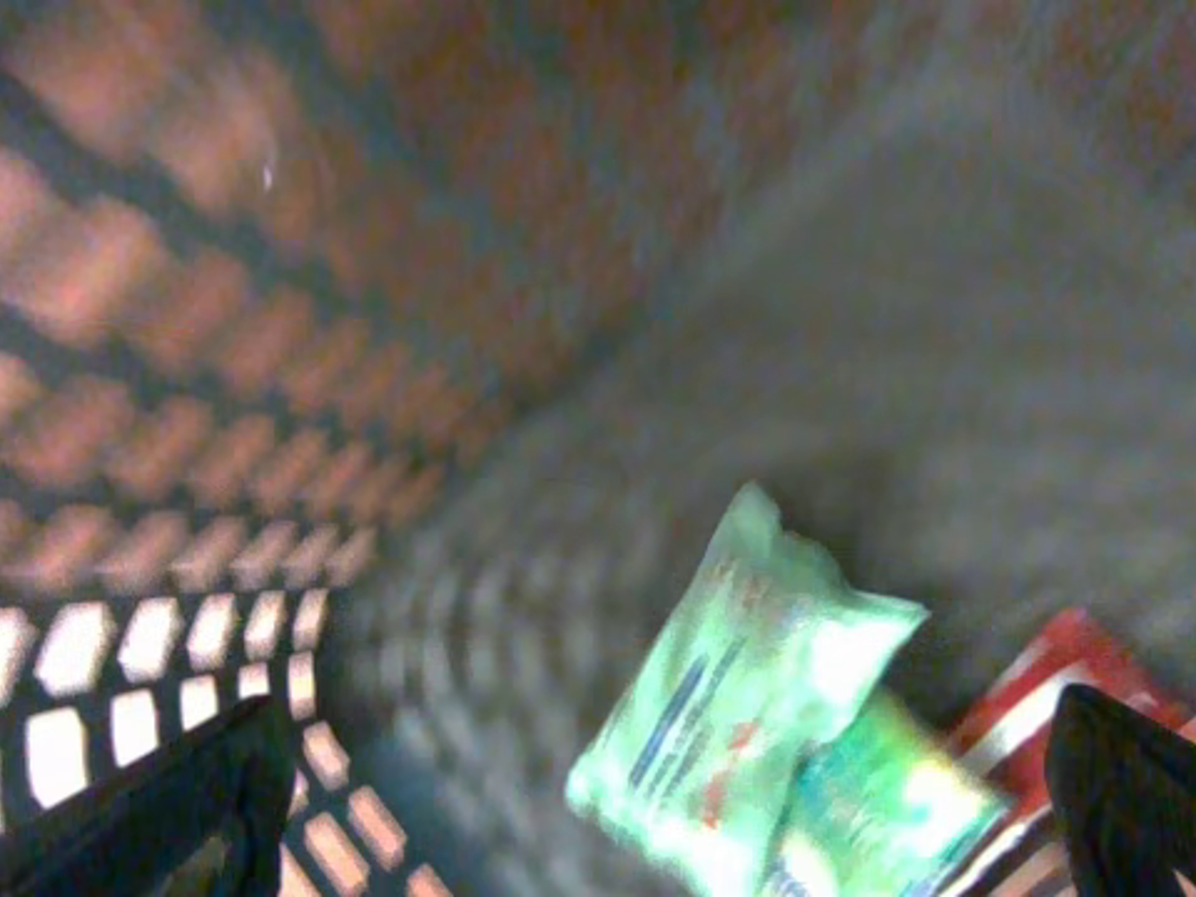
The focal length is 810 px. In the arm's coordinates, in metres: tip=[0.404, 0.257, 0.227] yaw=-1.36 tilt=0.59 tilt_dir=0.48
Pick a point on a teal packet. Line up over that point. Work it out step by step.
Teal packet: at (776, 646)
Where the gripper would land: (762, 609)
Gap right in the image ≈ 0.005 m
Gap up in the image ≈ -0.012 m
Image right, in the arm's axes = (cos(yaw), sin(yaw)) = (cos(-1.36), sin(-1.36)) = (0.209, -0.978)
Image up, in the arm's axes = (-sin(yaw), cos(yaw)) = (0.978, 0.209)
Move = gap right * image right + gap up * image up = 0.005 * (0.209, -0.978) + (-0.012) * (0.978, 0.209) = (-0.011, -0.007) m
New position = tip + move = (0.404, 0.257) + (-0.011, -0.007) = (0.393, 0.250) m
Distance to move = sqrt((-0.011)^2 + (-0.007)^2) = 0.013 m
Lined up before the move (within 0.02 m)? 0.013 < 0.02, so yes
